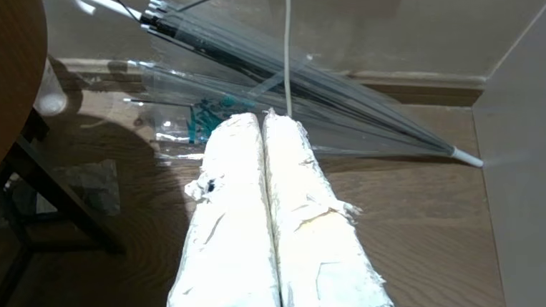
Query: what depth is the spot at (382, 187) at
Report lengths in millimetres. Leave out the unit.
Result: 813
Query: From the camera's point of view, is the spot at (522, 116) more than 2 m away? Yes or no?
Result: No.
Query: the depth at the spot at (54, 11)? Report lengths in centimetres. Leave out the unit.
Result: 68.4
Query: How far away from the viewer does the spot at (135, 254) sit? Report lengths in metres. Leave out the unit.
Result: 0.716
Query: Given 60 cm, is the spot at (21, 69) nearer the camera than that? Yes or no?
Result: Yes.
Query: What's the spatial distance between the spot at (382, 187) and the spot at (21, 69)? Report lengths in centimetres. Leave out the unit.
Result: 62.6
